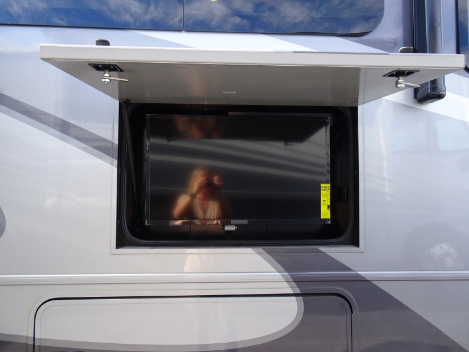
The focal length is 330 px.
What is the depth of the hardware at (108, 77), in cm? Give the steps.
Edge pixels: (104, 71), (128, 81)
Actual size ≈ 5.9 cm
Apparent size = sqrt((128 - 104)^2 + (81 - 71)^2) = 26 px
Distance from the camera = focal length * actual size / apparent size = 330 * 5.9 / 26 = 74.9 cm
